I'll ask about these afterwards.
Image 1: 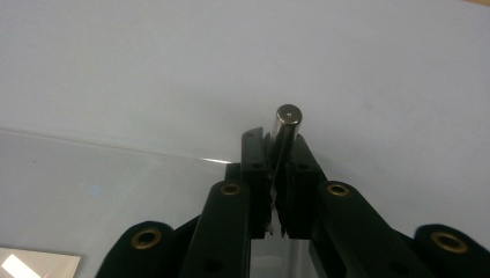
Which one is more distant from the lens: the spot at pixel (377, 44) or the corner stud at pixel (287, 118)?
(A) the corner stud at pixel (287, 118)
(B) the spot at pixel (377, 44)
B
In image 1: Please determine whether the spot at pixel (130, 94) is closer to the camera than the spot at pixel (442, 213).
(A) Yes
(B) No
B
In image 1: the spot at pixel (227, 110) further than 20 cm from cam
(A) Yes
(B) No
B
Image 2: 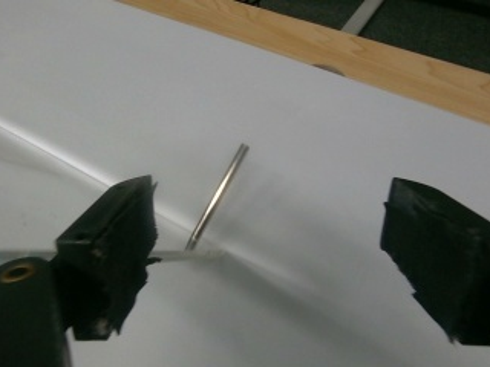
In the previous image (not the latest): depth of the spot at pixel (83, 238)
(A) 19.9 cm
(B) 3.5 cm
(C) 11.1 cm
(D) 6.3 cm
C
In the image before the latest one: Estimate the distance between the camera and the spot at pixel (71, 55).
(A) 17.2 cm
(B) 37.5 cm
A
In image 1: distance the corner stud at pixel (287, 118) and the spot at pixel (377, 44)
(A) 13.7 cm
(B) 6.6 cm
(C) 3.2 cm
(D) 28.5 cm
A
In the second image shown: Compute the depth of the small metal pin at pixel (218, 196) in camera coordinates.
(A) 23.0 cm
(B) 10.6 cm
A
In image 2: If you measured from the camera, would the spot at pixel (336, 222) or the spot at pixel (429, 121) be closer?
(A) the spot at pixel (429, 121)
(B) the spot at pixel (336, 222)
B
